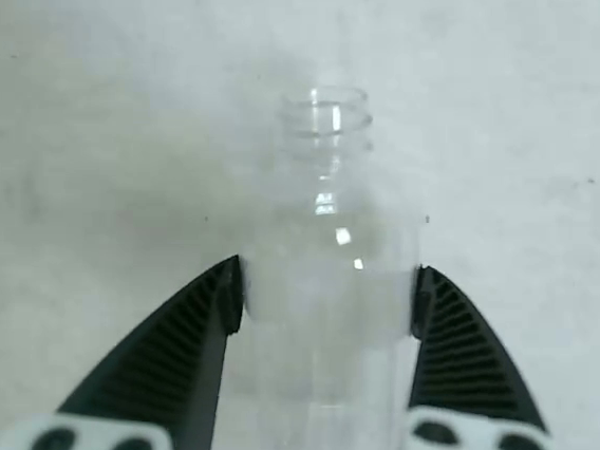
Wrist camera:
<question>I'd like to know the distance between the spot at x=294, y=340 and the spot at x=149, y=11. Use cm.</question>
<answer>9.9 centimetres</answer>
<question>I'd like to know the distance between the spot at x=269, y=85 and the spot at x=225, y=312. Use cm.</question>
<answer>6.0 centimetres</answer>
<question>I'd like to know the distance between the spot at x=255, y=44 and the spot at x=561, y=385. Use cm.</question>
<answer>14.5 centimetres</answer>
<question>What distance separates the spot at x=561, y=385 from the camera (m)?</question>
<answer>0.160 metres</answer>
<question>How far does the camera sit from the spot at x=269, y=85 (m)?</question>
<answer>0.123 metres</answer>
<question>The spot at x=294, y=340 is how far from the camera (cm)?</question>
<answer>14.6 centimetres</answer>
